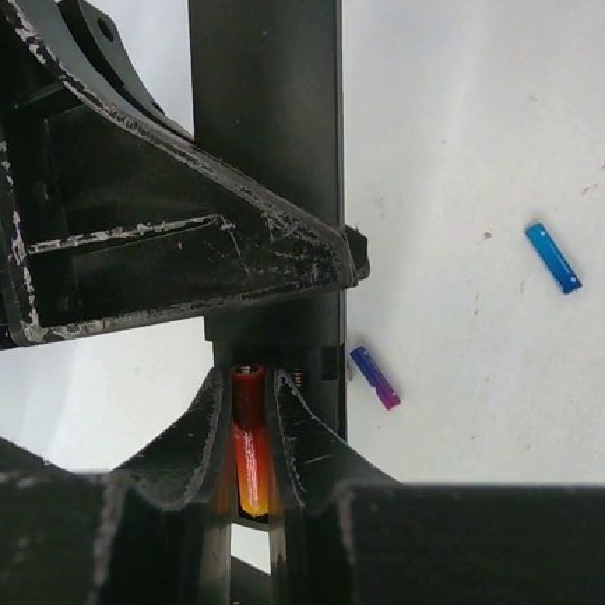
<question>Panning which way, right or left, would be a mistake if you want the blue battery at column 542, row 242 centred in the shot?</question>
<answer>left</answer>
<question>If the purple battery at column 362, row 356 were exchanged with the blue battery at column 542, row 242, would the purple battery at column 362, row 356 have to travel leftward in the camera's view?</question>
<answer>no</answer>
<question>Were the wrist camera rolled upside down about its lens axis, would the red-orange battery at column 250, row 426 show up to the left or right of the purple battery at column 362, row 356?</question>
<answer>right</answer>
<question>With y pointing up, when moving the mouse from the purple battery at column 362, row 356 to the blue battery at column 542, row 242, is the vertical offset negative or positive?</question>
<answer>positive</answer>
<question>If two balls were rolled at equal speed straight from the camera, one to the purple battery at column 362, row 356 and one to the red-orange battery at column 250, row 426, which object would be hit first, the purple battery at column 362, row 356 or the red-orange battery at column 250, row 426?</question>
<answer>the red-orange battery</answer>
